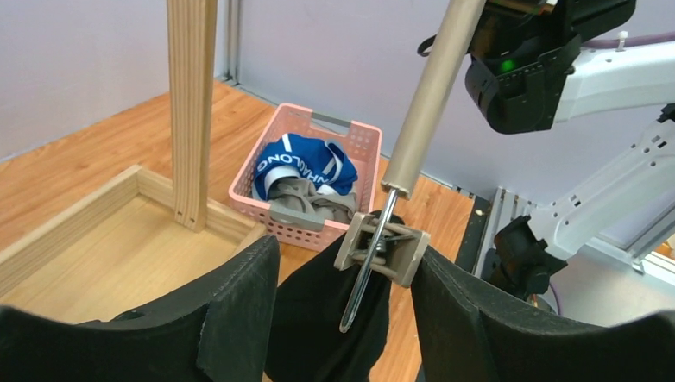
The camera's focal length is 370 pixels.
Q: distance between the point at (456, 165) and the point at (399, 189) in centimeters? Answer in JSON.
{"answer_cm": 77.7}
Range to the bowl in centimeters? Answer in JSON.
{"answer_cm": null}
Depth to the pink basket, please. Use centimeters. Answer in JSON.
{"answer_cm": 74.5}
